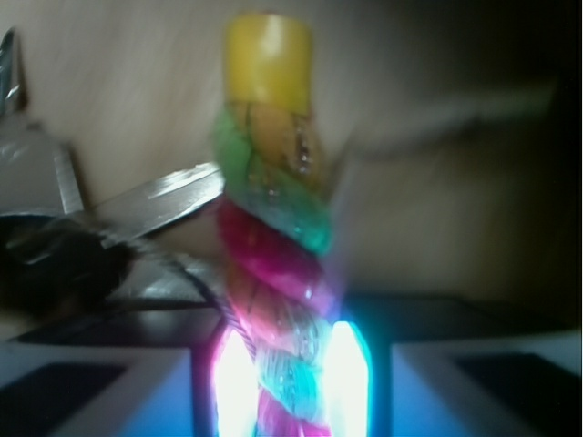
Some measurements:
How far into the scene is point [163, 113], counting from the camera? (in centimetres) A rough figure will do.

I'd say 7 centimetres.

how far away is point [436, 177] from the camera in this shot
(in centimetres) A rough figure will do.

7 centimetres, roughly.

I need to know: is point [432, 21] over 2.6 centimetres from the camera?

yes

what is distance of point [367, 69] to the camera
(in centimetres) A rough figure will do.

Estimated at 7 centimetres.

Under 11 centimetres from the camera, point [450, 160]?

yes

